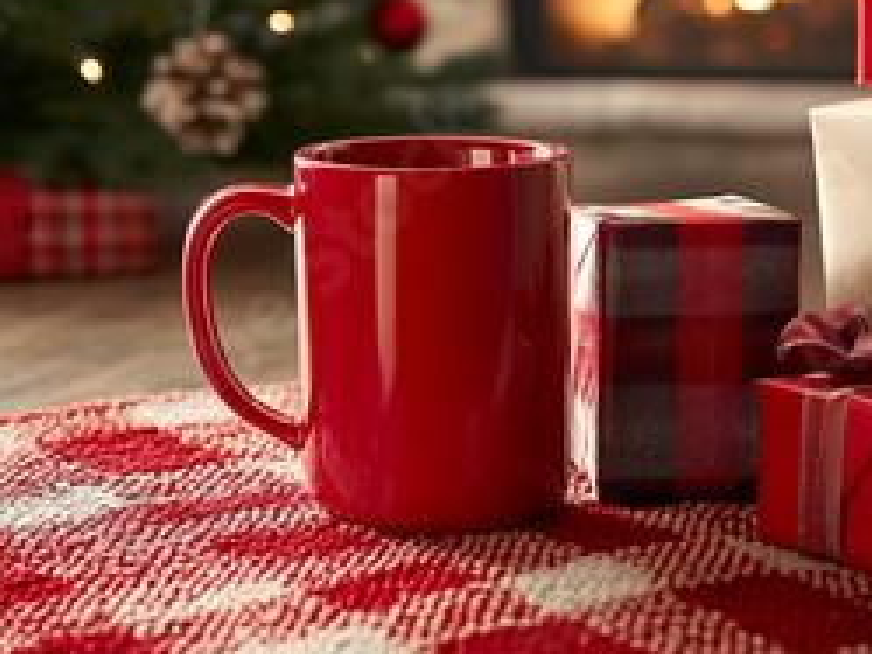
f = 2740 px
Which sits in front relative to the camera, pixel [450, 267] or the pine cone ornament located at [204, 92]?
Going with pixel [450, 267].

Which sits in front relative to the camera, pixel [103, 173] or pixel [856, 431]?
Going with pixel [856, 431].

please estimate depth for pixel [225, 89]
1.55 m from the camera.

What is the distance between pixel [103, 173] and the pine cone ornament located at [204, 92], measured point to point?
About 0.07 m, straight-line.

Between pixel [225, 89] and pixel [856, 431], how far is it?
Somewhere around 0.68 m.

